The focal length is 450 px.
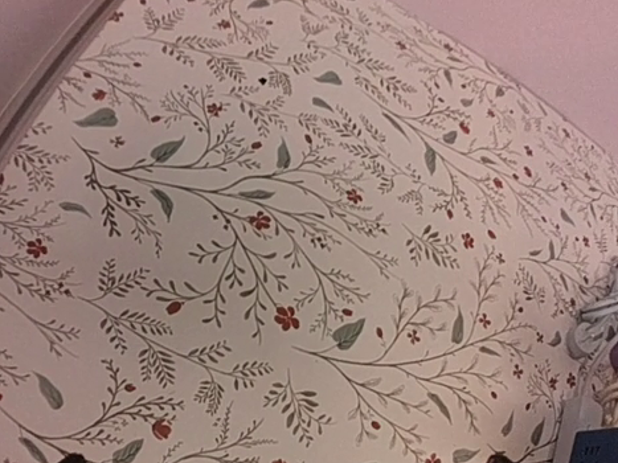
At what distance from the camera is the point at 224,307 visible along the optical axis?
29.9 centimetres

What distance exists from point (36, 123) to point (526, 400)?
1.597ft

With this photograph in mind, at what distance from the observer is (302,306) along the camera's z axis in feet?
1.06

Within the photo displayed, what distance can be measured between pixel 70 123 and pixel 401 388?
1.069ft

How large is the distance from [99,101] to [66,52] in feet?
0.33

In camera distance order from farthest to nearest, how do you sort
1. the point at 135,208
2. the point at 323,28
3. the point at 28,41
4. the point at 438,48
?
the point at 438,48 → the point at 323,28 → the point at 28,41 → the point at 135,208

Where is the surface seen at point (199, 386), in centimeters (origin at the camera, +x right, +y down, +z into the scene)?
(-7.0, 9.9, 27.0)

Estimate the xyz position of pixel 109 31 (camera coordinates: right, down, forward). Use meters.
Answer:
(-0.177, -0.184, 0.353)

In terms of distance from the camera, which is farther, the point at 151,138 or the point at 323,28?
the point at 323,28

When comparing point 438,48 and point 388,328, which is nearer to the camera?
point 388,328

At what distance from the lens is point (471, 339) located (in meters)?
0.38

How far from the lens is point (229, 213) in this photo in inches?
12.97

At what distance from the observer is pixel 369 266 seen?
361 millimetres

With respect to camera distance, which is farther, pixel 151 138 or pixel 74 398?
pixel 151 138

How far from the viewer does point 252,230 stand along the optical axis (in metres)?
0.33

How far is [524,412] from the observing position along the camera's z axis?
14.54 inches

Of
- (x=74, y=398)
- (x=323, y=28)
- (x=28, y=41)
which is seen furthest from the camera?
(x=323, y=28)

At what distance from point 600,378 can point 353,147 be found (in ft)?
1.28

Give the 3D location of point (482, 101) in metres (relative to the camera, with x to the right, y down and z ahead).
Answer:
(0.223, -0.169, 0.537)

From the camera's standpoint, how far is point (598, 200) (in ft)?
1.92

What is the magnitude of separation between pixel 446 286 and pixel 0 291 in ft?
1.15

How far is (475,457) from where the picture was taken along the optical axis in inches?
12.98

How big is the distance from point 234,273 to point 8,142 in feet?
0.66
